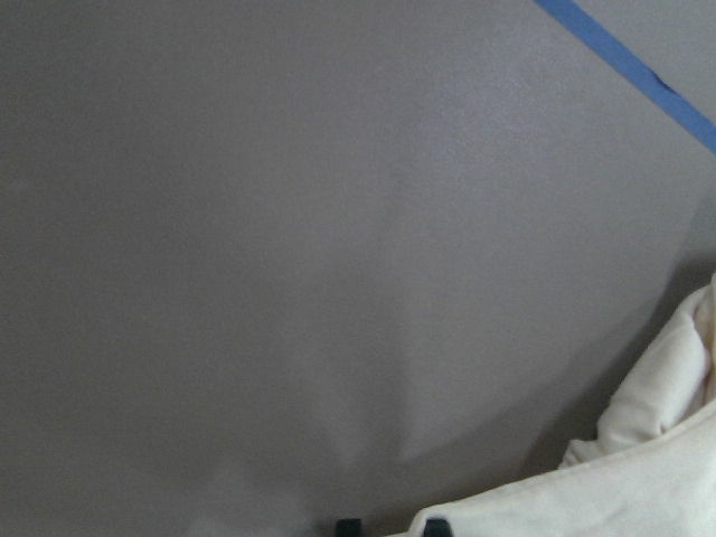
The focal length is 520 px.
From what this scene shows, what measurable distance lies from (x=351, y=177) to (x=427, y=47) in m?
0.050

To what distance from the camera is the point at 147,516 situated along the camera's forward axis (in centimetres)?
14.1

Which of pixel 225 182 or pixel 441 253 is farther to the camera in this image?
pixel 441 253

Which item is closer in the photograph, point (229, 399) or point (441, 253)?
point (229, 399)

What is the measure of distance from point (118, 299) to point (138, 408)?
0.099 ft

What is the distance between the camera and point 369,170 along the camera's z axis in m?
0.160

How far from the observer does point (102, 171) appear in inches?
5.35

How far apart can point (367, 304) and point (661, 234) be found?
0.404 ft

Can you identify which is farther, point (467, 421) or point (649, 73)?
point (649, 73)

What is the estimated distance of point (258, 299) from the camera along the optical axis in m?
0.150

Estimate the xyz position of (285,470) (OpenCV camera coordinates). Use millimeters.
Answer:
(-21, 59, 154)

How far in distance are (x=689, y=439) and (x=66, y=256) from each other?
197 mm

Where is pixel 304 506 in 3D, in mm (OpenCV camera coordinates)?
(-16, 70, 156)

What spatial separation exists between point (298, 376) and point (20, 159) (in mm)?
92

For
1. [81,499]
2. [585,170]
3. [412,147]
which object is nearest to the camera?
[81,499]

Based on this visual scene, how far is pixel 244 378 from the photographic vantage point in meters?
0.149

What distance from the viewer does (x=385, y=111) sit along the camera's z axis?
162mm

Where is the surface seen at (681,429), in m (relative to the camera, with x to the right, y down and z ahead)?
(0.106, 0.052, 0.171)

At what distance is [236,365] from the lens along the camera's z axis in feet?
0.487

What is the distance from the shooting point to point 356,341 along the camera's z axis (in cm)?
16.0

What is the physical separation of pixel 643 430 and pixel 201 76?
0.175 meters

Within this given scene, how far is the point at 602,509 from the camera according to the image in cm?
16.6

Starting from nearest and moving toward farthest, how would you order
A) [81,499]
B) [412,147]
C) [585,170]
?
[81,499] → [412,147] → [585,170]
